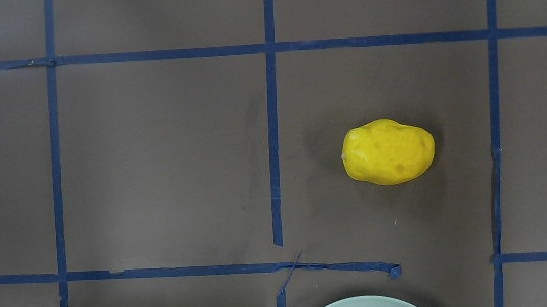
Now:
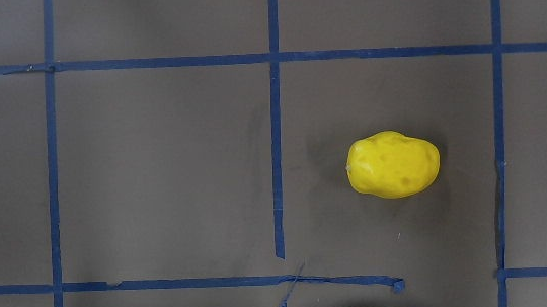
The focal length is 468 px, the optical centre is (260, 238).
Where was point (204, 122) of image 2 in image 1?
[202, 112]
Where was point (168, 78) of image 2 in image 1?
[166, 70]
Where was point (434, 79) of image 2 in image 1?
[429, 66]
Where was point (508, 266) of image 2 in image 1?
[504, 252]
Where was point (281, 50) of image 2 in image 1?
[277, 40]
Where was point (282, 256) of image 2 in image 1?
[280, 244]
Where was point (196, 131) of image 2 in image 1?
[194, 121]
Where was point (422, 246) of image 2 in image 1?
[419, 233]
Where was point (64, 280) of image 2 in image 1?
[68, 269]
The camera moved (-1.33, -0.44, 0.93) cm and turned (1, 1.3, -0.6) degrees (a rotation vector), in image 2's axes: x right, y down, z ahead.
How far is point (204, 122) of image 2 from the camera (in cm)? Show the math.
In image 1: (202, 112)
Lens distortion: small
Corrected for the turn = (202, 112) rotated by (-1, -1.3, 0.6) degrees = (193, 120)
Parallax in x = 193 - 204 = -11 px
Pixels from centre = 193 - 260 = -67 px
Depth = (focal length * move right - pixels from centre * move ahead) / parallax = (468 * (-1.33) - (-67) * 0.93) / (-11) = (-622.44 - (-62.31)) / (-11) = -560.13 / (-11) = 50.9 cm
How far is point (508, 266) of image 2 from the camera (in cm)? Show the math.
In image 1: (504, 252)
Lens distortion: small
Corrected for the turn = (504, 252) rotated by (-1, -1.3, 0.6) degrees = (491, 262)
Parallax in x = 491 - 508 = -17 px
Pixels from centre = 491 - 260 = 231 px
Depth = (focal length * move right - pixels from centre * move ahead) / parallax = (468 * (-1.33) - 231 * 0.93) / (-17) = (-622.44 - 214.83) / (-17) = -837.27 / (-17) = 49.3 cm
